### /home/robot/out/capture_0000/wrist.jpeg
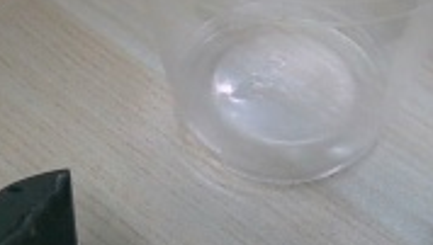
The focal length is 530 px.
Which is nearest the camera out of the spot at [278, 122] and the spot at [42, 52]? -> spot at [278, 122]
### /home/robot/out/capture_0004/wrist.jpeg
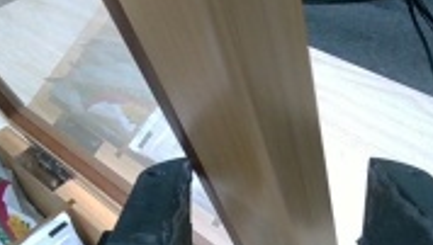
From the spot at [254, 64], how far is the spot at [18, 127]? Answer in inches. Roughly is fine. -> 10
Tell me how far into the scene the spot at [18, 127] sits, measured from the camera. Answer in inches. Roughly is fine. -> 12
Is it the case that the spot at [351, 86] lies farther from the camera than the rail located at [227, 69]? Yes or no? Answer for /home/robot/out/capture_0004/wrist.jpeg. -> Yes
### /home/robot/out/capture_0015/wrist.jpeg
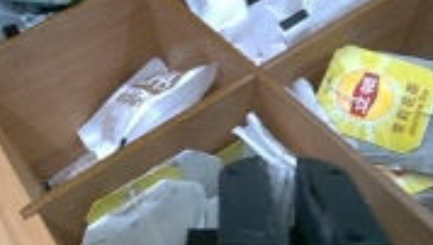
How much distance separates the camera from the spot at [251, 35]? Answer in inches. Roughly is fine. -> 7
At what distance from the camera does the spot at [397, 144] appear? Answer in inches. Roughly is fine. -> 6
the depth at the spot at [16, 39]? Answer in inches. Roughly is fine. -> 7
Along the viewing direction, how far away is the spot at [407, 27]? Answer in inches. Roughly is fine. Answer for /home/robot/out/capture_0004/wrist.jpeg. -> 63
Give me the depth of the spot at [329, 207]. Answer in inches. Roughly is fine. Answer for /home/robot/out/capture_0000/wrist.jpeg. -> 4
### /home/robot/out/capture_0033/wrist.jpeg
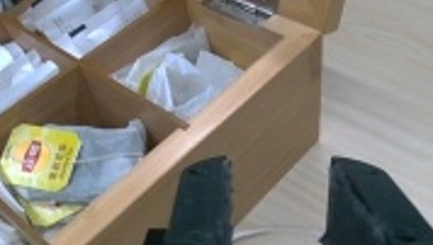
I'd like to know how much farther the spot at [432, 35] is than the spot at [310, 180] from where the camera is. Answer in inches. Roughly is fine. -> 3
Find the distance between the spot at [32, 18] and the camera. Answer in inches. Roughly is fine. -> 12
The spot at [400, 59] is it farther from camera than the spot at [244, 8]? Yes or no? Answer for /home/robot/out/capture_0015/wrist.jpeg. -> No
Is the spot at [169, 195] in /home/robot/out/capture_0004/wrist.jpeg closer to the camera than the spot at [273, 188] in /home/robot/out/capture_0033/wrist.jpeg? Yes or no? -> Yes
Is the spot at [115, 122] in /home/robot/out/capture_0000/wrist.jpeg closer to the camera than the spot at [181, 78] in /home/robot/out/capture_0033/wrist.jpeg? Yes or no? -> Yes
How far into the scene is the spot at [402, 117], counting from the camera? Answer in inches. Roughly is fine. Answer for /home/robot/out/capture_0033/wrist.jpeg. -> 12
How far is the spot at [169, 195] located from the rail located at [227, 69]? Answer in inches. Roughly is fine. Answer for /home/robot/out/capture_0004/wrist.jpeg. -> 1
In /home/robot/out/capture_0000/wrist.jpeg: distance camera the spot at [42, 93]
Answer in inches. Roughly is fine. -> 5
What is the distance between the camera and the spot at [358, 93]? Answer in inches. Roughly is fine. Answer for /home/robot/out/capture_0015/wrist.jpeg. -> 6
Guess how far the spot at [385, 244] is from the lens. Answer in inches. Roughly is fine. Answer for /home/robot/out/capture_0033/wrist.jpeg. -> 3
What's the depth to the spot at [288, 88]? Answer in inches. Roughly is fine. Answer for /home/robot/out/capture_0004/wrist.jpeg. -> 3
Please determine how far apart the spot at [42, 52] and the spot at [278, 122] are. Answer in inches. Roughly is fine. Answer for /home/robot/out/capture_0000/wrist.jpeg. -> 3
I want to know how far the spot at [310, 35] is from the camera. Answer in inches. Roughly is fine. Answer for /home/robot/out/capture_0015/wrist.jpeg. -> 6
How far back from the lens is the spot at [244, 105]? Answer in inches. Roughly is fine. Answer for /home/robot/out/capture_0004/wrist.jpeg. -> 3
